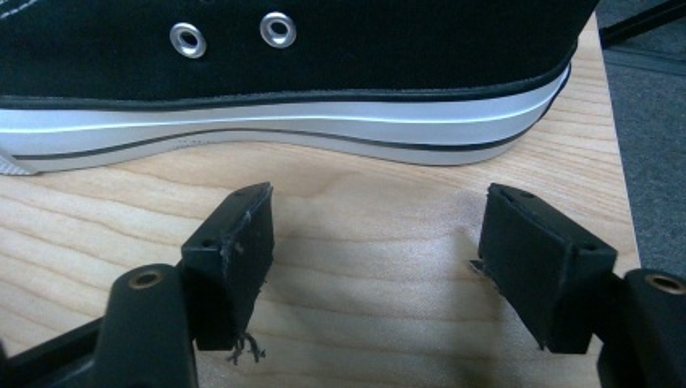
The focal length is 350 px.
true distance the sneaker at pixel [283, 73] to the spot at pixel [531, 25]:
2.4 in.
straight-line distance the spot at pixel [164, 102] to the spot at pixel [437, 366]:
4.1 in.
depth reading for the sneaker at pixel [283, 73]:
3.6 in.
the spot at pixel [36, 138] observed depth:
4.1 in.
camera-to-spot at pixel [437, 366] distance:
3.6 in.
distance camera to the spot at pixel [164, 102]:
3.9 in.
